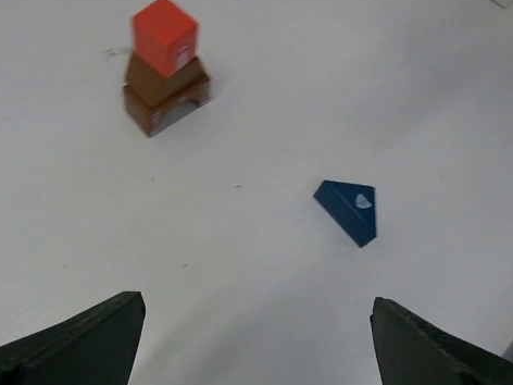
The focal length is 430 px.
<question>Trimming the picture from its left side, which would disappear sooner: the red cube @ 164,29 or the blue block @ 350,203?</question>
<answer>the red cube</answer>
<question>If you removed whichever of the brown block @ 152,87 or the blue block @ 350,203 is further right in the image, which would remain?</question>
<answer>the brown block</answer>
